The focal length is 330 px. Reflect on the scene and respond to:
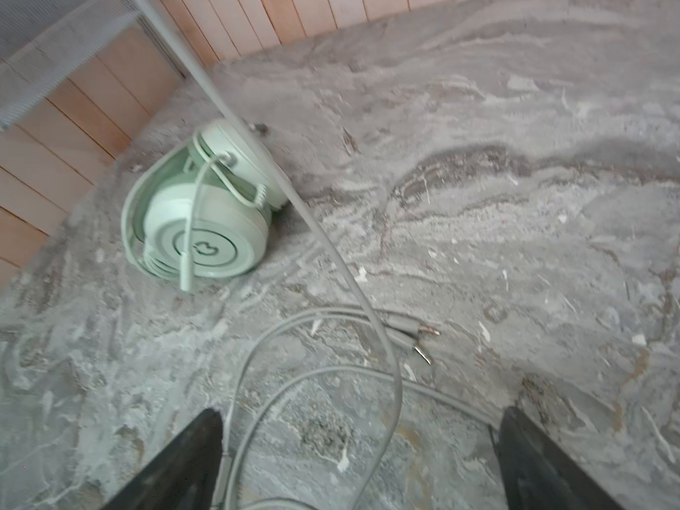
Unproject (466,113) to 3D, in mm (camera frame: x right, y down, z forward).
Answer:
(129, -136, 320)

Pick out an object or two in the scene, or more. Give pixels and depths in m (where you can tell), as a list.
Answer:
- loose grey cord (318, 313)
- mint-green headphones (207, 245): 0.284 m

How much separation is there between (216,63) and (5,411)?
0.652m

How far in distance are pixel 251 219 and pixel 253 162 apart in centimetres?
5.0

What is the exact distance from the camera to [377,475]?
0.195 metres

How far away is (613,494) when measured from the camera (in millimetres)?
150

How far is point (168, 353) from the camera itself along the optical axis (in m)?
0.314

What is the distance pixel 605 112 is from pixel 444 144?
13.2 cm

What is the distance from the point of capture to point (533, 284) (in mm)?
211

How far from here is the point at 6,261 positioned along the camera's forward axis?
0.599 metres

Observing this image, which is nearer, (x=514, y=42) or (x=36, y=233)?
(x=514, y=42)

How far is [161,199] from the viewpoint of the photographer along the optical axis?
0.263 meters

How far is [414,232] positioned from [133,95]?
2.502 feet

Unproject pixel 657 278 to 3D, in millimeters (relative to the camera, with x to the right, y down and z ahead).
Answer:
(189, 13, 184)

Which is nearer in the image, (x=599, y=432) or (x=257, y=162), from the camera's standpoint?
(x=599, y=432)

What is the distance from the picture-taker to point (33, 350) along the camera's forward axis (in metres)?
0.407

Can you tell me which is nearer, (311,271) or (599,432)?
(599,432)

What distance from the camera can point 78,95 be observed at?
0.653 meters
